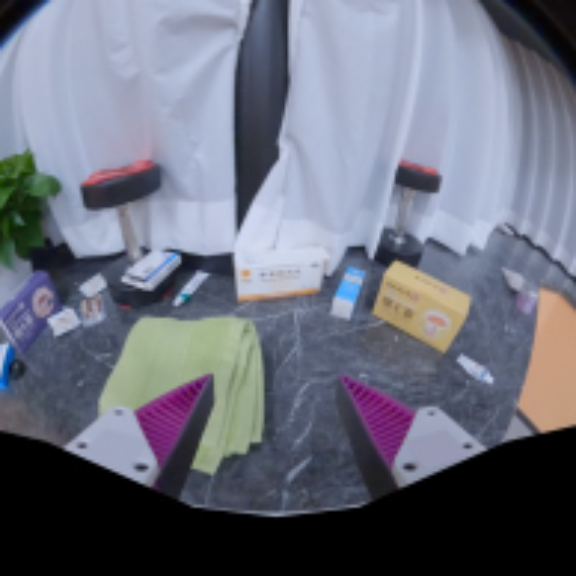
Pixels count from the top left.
From the camera's point of view, is point (351, 114) or point (268, 197) farther away?
point (268, 197)
How far does point (268, 197) sit from point (455, 233)? Measure in metres. Digits only.
0.644
Is point (84, 158) more remote from the camera than point (212, 443)? True or false?
True.
Between point (414, 464) and point (191, 173), how much farther out is the latter? Measure in metres. Digits only.
0.356
Give me the depth of point (455, 233). Measure in metres. Digits only.
0.714
Based on this photo, what's the distance between point (351, 114) and point (191, 173)? Measure in metres. Digits only.
0.306
Distance of point (414, 464) relative to point (212, 443)? Measure in metres. Digits only.
0.249
